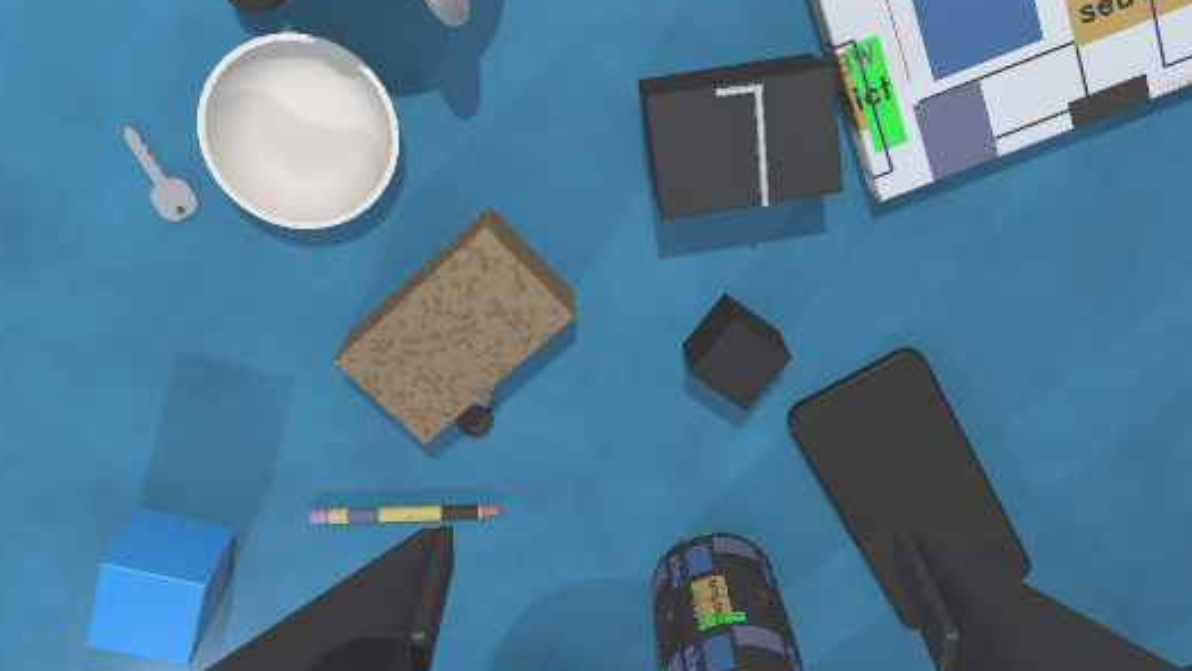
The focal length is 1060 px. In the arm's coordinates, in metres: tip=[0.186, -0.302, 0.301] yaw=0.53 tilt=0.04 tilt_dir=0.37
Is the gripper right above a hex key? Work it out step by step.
Hex key: at (760, 130)
Where the gripper would land: (596, 103)
Gap right in the image ≈ 0.066 m
Gap up in the image ≈ -0.003 m
Image right, in the arm's axes = (cos(yaw), sin(yaw)) = (cos(0.53), sin(0.53)) = (0.863, 0.506)
Image up, in the arm's axes = (-sin(yaw), cos(yaw)) = (-0.506, 0.863)
Move = gap right × image right + gap up × image up = 0.066 × (0.863, 0.506) + (-0.003) × (-0.506, 0.863) = (0.058, 0.031) m
Target = tip + move = (0.186, -0.302) + (0.058, 0.031) = (0.244, -0.271) m
Distance to move = √(0.058² + 0.031²) = 0.066 m
Lined up (within 0.02 m)? 0.066 ≥ 0.02, so no
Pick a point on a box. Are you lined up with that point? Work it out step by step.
Box: at (724, 134)
Where the gripper would land: (596, 103)
Gap right in the image ≈ 0.052 m
Gap up in the image ≈ -0.005 m
Image right, in the arm's axes = (cos(yaw), sin(yaw)) = (cos(0.53), sin(0.53)) = (0.863, 0.506)
Image up, in the arm's axes = (-sin(yaw), cos(yaw)) = (-0.506, 0.863)
Move = gap right × image right + gap up × image up = 0.052 × (0.863, 0.506) + (-0.005) × (-0.506, 0.863) = (0.047, 0.022) m
Target = tip + move = (0.186, -0.302) + (0.047, 0.022) = (0.233, -0.280) m
Distance to move = √(0.047² + 0.022²) = 0.052 m
Lined up (within 0.02 m)? 0.052 ≥ 0.02, so no
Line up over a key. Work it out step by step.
Key: at (477, 418)
Where the gripper would land: (596, 103)
Gap right in the image ≈ -0.059 m
Gap up in the image ≈ -0.154 m
Image right, in the arm's axes = (cos(yaw), sin(yaw)) = (cos(0.53), sin(0.53)) = (0.863, 0.506)
Image up, in the arm's axes = (-sin(yaw), cos(yaw)) = (-0.506, 0.863)
Move = gap right × image right + gap up × image up = -0.059 × (0.863, 0.506) + (-0.154) × (-0.506, 0.863) = (0.027, -0.163) m
Target = tip + move = (0.186, -0.302) + (0.027, -0.163) = (0.213, -0.465) m
Distance to move = √(0.027² + (-0.163)²) = 0.165 m
Lined up before the move (within 0.02 m)? 0.165 ≥ 0.02, so no
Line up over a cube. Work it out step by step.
Cube: at (735, 352)
Where the gripper would land: (596, 103)
Gap right in the image ≈ 0.062 m
Gap up in the image ≈ -0.107 m
Image right, in the arm's axes = (cos(yaw), sin(yaw)) = (cos(0.53), sin(0.53)) = (0.863, 0.506)
Image up, in the arm's axes = (-sin(yaw), cos(yaw)) = (-0.506, 0.863)
Move = gap right × image right + gap up × image up = 0.062 × (0.863, 0.506) + (-0.107) × (-0.506, 0.863) = (0.108, -0.061) m
Target = tip + move = (0.186, -0.302) + (0.108, -0.061) = (0.294, -0.363) m
Distance to move = √(0.108² + (-0.061)²) = 0.124 m
Lined up before the move (within 0.02 m)? 0.124 ≥ 0.02, so no
